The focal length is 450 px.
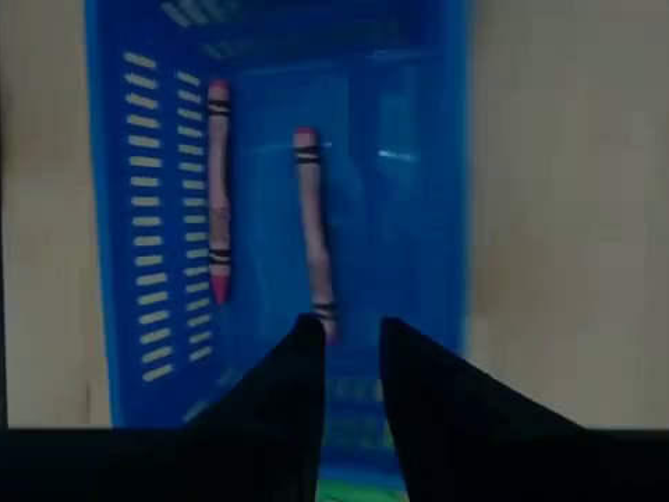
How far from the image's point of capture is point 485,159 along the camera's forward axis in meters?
0.167

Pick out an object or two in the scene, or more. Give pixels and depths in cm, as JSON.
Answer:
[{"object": "blue tray", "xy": [429, 166], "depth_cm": 17.0}]

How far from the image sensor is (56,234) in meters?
0.220

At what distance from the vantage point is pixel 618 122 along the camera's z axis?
156 mm

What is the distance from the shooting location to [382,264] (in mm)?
178

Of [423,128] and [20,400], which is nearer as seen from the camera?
[423,128]

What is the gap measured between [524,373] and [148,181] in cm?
15.3

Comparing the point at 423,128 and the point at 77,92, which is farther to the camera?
the point at 77,92

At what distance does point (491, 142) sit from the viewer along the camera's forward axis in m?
0.166

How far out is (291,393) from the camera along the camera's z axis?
0.216ft

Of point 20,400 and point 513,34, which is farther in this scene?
point 20,400

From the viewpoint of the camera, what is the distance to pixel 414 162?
17.2cm

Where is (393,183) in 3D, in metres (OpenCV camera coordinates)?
(0.022, -0.026, 0.174)

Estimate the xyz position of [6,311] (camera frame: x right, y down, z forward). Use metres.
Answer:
(-0.176, 0.032, 0.234)

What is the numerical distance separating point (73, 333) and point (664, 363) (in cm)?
25.3

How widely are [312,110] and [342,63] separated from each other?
21 millimetres

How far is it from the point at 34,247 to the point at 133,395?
0.124 m

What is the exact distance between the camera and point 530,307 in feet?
0.551
